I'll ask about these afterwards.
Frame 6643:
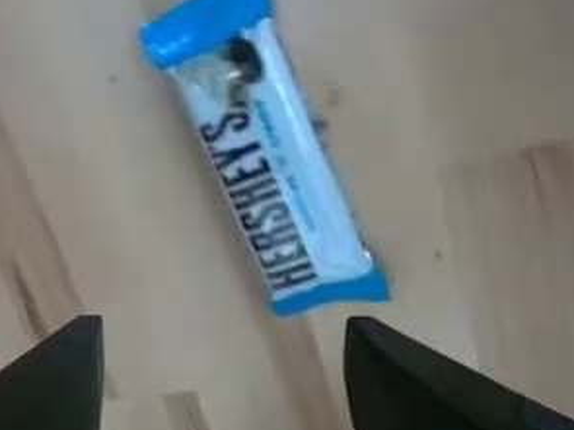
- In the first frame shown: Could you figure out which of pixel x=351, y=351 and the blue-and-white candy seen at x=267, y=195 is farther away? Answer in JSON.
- {"result": "blue-and-white candy seen at x=267, y=195"}
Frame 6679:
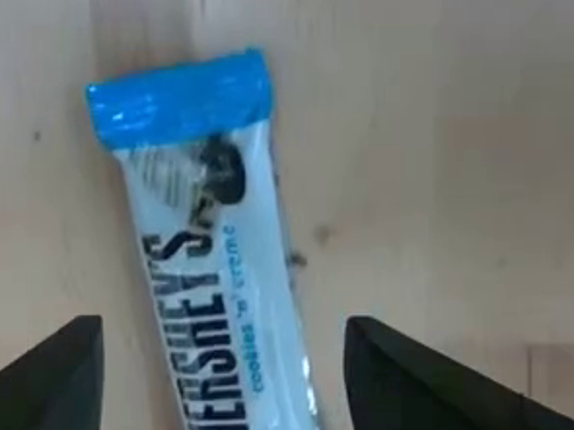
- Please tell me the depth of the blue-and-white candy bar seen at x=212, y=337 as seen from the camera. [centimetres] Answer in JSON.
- {"result_cm": 12.9}
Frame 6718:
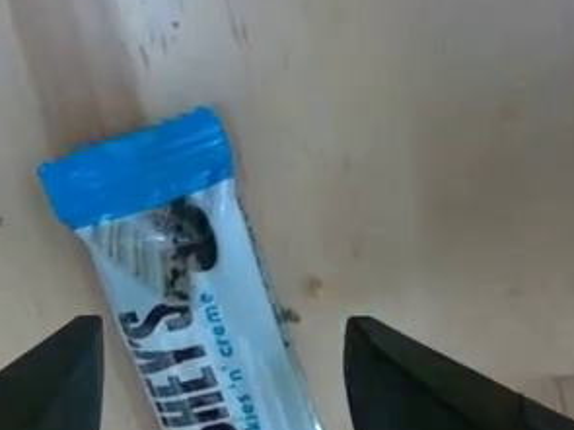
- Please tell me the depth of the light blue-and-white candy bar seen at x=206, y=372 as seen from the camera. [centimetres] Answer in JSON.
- {"result_cm": 11.6}
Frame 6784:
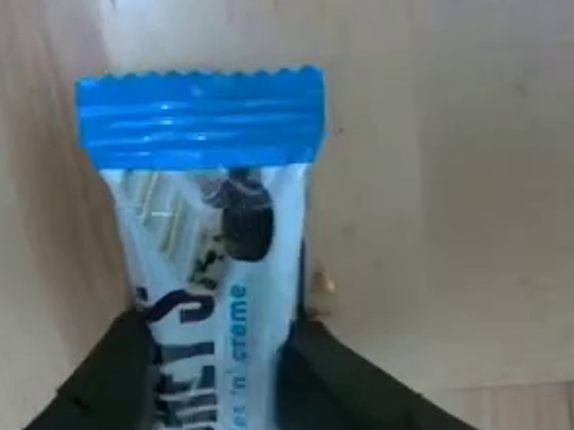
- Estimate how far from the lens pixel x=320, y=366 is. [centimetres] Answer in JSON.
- {"result_cm": 8.4}
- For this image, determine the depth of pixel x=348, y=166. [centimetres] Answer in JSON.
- {"result_cm": 7.6}
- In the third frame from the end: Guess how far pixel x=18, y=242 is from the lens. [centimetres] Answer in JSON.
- {"result_cm": 13.2}
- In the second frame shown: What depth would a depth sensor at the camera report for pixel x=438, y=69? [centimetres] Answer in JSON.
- {"result_cm": 12.0}
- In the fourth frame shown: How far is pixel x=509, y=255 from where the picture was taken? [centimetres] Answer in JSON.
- {"result_cm": 8.0}
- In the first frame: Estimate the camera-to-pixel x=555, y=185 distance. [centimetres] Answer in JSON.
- {"result_cm": 17.4}
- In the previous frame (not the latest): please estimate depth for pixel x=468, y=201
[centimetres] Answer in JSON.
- {"result_cm": 11.6}
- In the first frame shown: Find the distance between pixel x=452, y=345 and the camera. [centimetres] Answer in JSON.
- {"result_cm": 19.1}
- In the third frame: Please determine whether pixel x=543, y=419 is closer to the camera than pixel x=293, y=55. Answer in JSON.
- {"result": true}
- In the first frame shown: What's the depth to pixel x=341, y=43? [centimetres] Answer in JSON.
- {"result_cm": 16.7}
